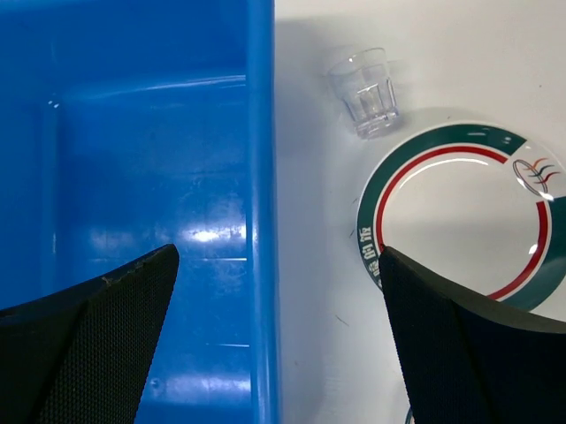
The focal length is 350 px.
Given 47 centimeters, is the teal-rimmed plate @ column 460, row 213 nearer the camera than that?
=> Yep
Given 10 centimeters, is the spot at pixel column 46, row 364 nearer the camera than that?
=> Yep
Given 60 centimeters, is the spot at pixel column 539, row 250 nearer the camera than that?
=> Yep
Given 20 centimeters, is the spot at pixel column 390, row 300 nearer the camera than that?
=> Yep
